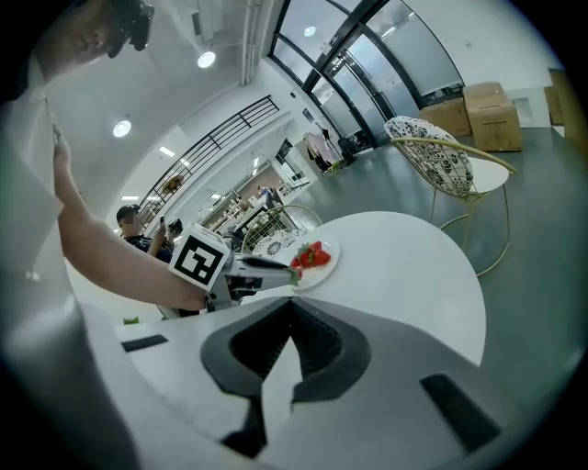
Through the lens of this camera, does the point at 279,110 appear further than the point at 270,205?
Yes

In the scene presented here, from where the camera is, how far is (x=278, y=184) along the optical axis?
17.089 ft

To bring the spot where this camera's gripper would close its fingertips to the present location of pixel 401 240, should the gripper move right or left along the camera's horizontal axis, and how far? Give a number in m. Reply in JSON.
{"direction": "right", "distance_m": 0.187}

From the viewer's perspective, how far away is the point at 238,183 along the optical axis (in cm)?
471.1

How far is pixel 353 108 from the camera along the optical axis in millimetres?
2699

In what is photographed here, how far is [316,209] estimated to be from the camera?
9.402 ft

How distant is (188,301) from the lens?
16.5 cm

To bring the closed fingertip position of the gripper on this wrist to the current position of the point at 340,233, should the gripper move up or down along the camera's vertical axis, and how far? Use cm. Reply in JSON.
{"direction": "up", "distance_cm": 4.8}

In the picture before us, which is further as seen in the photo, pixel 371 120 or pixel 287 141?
pixel 287 141

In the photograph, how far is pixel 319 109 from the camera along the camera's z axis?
11.139ft

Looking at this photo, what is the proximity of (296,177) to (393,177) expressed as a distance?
12.928ft

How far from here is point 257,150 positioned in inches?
177.07

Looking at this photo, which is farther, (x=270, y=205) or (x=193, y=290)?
(x=270, y=205)

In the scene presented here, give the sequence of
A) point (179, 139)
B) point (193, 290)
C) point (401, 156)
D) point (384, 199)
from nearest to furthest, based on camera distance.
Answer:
point (193, 290)
point (384, 199)
point (401, 156)
point (179, 139)

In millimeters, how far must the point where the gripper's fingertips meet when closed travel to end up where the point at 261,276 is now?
120

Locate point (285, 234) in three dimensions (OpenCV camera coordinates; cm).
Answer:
(-5.5, 1.9, 93.0)

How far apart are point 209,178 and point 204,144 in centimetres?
119.4

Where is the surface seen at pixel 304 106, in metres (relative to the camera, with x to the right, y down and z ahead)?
(0.335, -3.813, 3.340)

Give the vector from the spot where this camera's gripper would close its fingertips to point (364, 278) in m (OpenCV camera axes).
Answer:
(0.119, 0.021, 0.092)

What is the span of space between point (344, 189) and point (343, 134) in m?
2.422

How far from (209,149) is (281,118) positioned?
2682mm

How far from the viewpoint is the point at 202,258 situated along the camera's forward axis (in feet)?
0.520

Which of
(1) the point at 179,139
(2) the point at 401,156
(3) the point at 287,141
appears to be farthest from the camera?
(3) the point at 287,141

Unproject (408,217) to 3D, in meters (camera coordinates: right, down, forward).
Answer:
(0.219, -0.028, 0.220)

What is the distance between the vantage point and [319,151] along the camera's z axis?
3.917 m

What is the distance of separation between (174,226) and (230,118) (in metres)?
4.637

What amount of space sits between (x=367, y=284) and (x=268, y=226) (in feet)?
7.135
